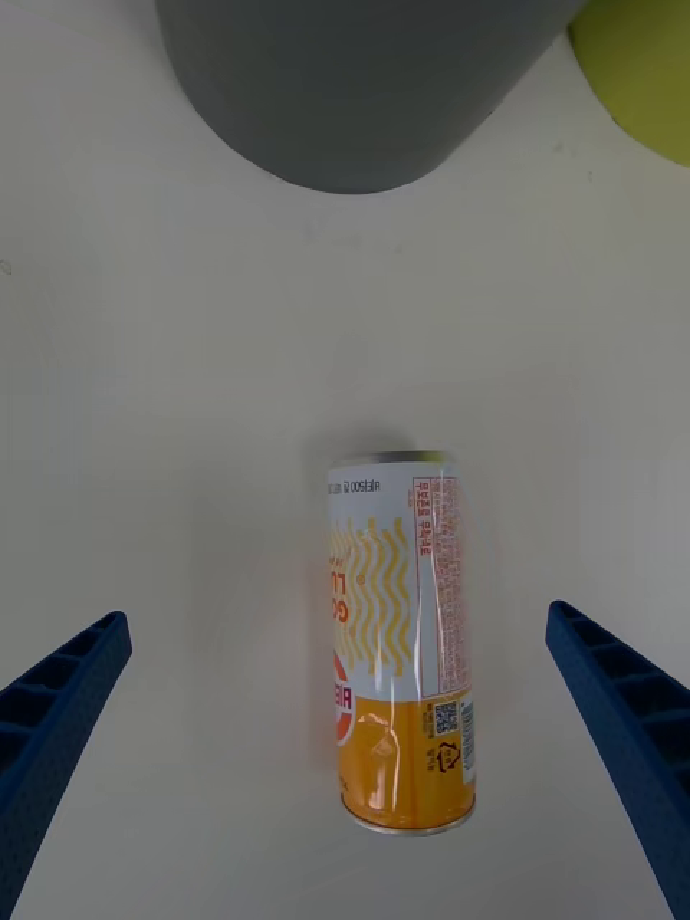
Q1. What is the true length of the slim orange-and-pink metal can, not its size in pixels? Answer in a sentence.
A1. The span of the slim orange-and-pink metal can along its longest direction is 0.132m.

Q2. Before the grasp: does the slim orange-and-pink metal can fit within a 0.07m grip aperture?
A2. yes

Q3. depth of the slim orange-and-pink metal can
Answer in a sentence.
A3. Measured from the camera, the slim orange-and-pink metal can is 0.197m away.

